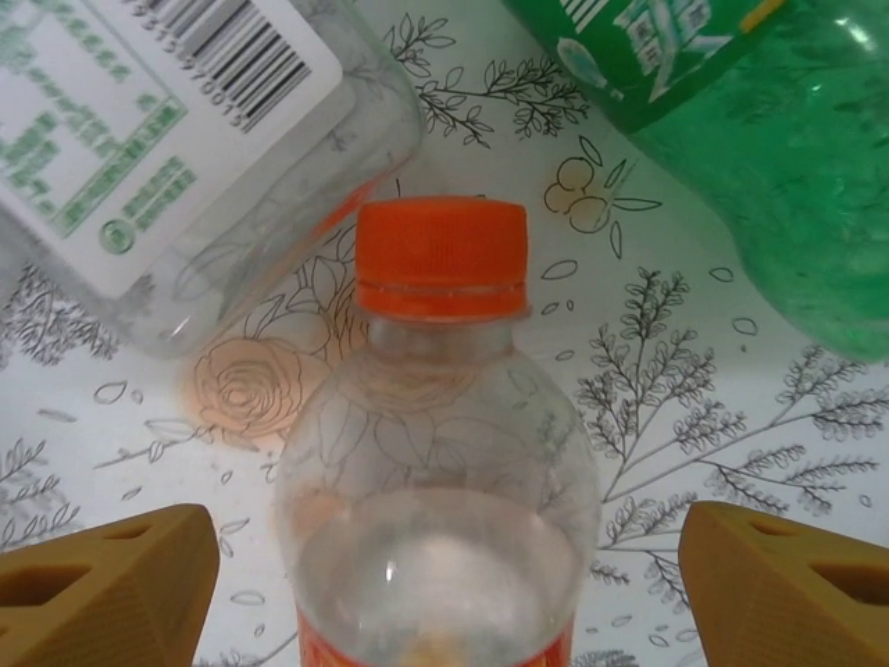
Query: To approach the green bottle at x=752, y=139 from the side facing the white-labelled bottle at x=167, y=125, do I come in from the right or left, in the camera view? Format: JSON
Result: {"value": "left"}
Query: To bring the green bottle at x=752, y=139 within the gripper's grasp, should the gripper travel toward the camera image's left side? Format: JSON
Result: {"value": "no"}
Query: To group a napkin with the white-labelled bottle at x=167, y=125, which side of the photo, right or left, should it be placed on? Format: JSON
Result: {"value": "left"}
